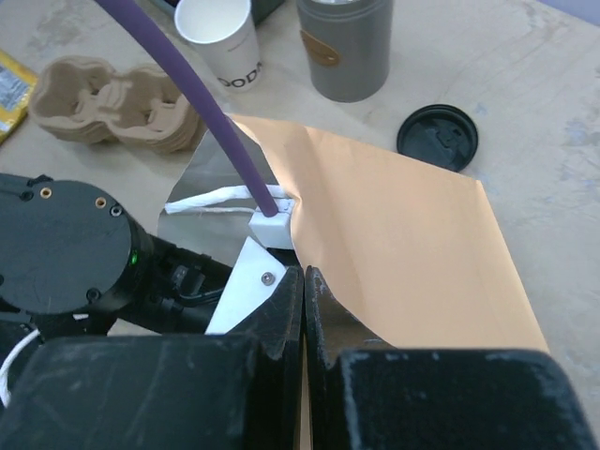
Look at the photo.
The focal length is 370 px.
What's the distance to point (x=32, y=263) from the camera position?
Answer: 14.4 cm
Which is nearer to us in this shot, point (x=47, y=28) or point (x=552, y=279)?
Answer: Point (x=552, y=279)
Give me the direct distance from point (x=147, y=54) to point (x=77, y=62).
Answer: 10.9 cm
